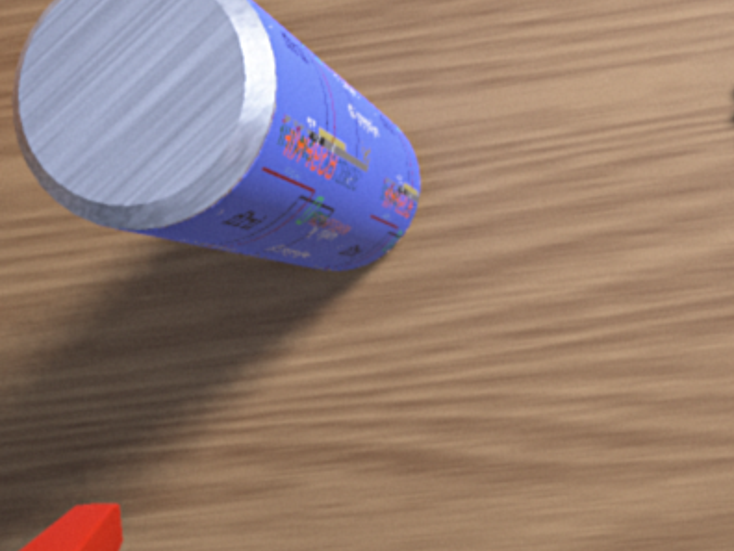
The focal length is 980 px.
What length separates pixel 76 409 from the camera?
0.335 m

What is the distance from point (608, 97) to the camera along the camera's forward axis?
0.295m

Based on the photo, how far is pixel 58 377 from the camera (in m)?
0.338

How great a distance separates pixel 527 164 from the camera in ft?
0.985

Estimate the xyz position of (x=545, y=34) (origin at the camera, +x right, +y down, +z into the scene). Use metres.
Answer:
(0.056, -0.076, 0.301)

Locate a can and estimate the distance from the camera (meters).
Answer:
(206, 123), 0.182 meters

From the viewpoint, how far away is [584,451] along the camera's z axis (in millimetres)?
291

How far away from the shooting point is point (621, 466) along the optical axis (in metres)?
0.288

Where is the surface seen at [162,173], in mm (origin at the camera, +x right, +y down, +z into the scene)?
(-37, -19, 184)

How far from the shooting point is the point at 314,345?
315 millimetres

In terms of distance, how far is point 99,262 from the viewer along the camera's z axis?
337mm
